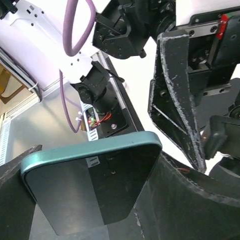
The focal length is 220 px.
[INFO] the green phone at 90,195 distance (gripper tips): 33 mm.
